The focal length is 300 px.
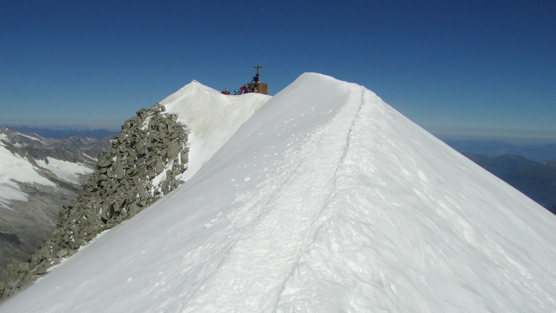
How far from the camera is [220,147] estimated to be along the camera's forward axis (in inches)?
1058

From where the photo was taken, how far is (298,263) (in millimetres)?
5247

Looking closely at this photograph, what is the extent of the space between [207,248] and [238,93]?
32.3m

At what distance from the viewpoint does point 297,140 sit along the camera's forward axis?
43.7ft

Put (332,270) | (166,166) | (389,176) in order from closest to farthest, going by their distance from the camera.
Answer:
(332,270), (389,176), (166,166)

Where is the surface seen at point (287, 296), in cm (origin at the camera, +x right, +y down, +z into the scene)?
(14, 223, 471)

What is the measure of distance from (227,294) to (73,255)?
826 inches

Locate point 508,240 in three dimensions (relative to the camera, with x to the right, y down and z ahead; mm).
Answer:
(7401, 2695, 9905)

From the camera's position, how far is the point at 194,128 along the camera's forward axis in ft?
99.8

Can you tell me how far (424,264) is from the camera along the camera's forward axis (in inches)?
241

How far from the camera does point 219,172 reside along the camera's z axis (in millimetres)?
16015

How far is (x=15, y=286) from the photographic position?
18.0 metres

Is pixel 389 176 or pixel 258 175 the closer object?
pixel 389 176

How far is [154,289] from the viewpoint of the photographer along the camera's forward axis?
6.56 meters

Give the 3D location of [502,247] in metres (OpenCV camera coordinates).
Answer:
(6.55, 2.65, 8.98)

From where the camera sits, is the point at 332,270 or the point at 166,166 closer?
the point at 332,270

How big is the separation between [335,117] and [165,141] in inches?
794

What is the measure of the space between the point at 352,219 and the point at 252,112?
26313 millimetres

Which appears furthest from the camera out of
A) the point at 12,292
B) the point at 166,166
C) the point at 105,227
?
the point at 166,166

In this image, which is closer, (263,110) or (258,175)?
(258,175)

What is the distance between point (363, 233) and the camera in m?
5.91

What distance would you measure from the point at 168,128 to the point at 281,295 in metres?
28.1

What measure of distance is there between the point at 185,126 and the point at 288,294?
28.4 m
